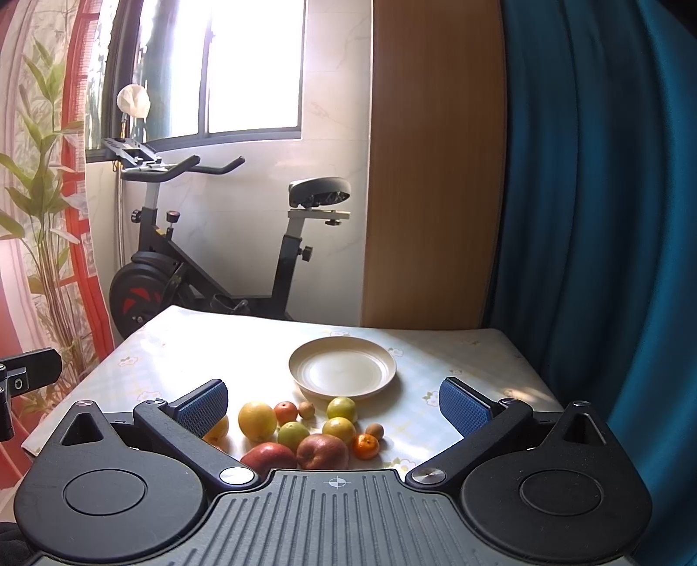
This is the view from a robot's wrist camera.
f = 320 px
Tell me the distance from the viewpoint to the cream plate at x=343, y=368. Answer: 60.9 cm
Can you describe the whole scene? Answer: A table with a pale patterned cloth holds a round plate and a group of mixed fruit, with a dark two-jawed gripper in the foreground. Behind the table are an exercise bike, a bright window and a brown wooden panel. A blue curtain hangs on the right, and a red and white curtain with a plant design hangs on the left.
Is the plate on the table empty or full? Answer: It is empty.
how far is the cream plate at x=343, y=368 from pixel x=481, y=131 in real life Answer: 60.2 cm
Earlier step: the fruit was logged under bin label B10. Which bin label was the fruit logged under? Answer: The fruit was logged under bin label B10.
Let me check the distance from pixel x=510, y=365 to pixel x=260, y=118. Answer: 140.2 cm
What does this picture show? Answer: A robot gripper faces a cloth-covered table holding a pile of fruit and a plate, with an exercise bike and a window behind it.
